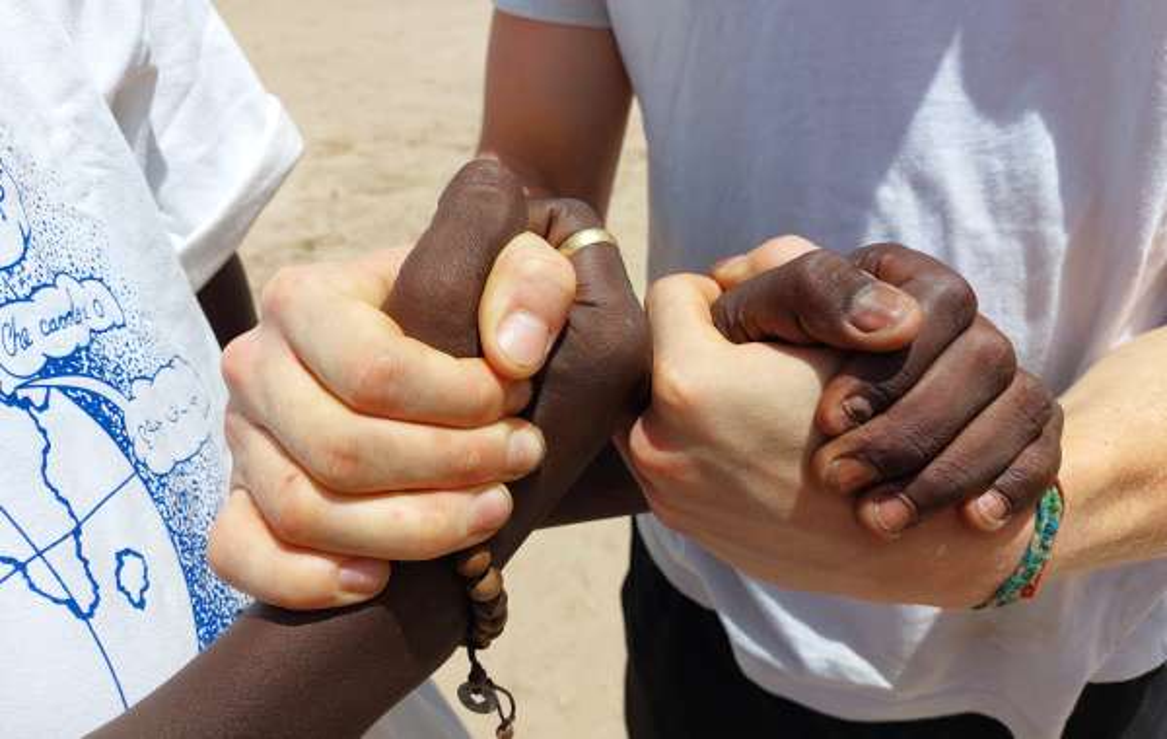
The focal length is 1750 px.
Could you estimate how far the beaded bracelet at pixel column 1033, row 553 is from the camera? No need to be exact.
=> The beaded bracelet at pixel column 1033, row 553 is at a depth of 0.58 m.
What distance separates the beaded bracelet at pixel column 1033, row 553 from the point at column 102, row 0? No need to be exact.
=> A string stretched from the beaded bracelet at pixel column 1033, row 553 to the point at column 102, row 0 would measure 0.41 m.
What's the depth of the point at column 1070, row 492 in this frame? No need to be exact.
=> The camera is separated from the point at column 1070, row 492 by 0.58 m.
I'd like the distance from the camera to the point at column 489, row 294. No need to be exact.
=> The estimated depth of the point at column 489, row 294 from the camera is 0.54 m.
